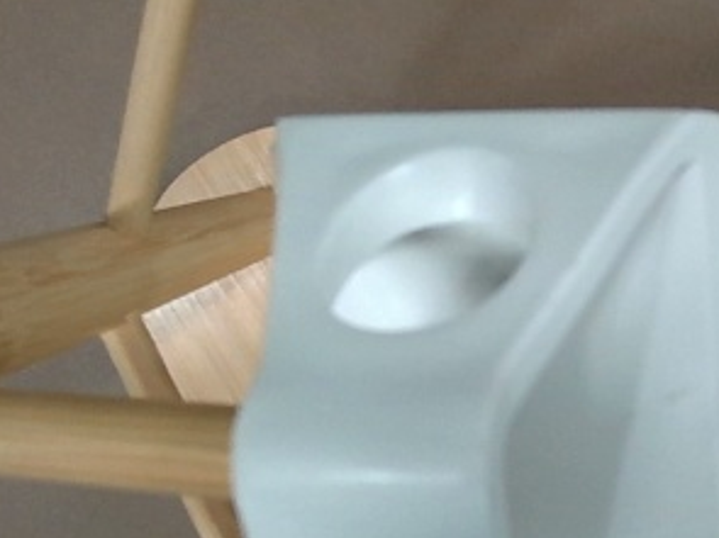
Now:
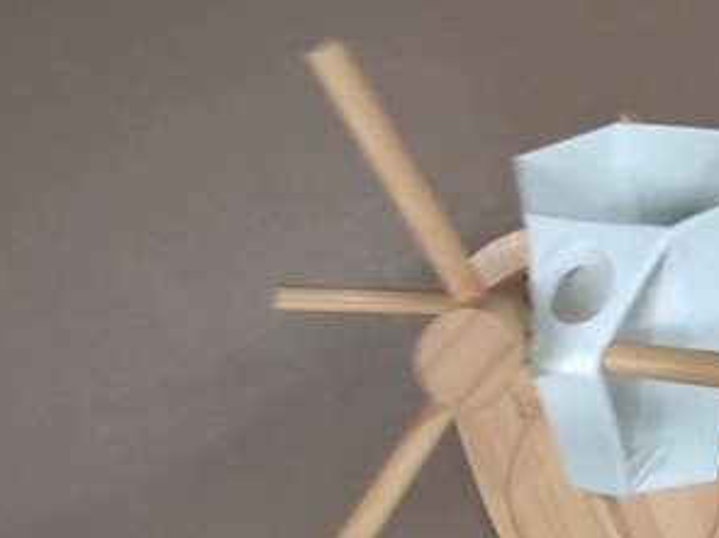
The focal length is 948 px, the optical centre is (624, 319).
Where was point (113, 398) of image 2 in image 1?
out of view
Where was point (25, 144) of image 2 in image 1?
out of view
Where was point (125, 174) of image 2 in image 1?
out of view
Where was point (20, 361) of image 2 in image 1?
out of view
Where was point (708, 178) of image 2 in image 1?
moved
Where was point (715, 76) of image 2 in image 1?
out of view
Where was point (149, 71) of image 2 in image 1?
out of view
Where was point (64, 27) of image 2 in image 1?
out of view
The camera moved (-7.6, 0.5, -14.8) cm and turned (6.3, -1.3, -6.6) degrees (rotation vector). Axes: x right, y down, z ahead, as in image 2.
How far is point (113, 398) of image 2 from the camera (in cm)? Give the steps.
Match in image 1: out of view, so can't triangulate
Estimated depth ≈ 51.5 cm
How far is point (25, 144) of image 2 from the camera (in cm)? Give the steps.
Match in image 1: out of view, so can't triangulate
Estimated depth ≈ 50.1 cm
